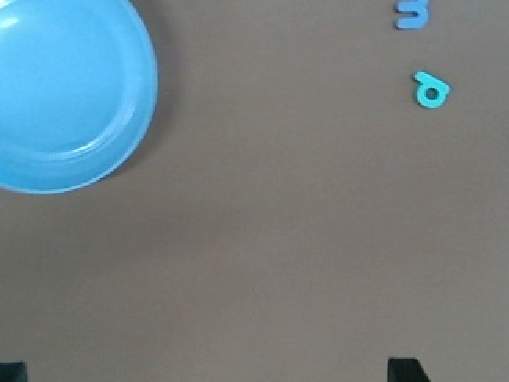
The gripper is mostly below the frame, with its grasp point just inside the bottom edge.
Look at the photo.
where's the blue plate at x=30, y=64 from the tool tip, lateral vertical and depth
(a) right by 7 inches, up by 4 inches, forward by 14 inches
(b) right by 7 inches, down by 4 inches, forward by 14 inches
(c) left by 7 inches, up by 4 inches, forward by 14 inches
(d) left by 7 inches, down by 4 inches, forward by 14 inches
(c) left by 7 inches, up by 4 inches, forward by 14 inches
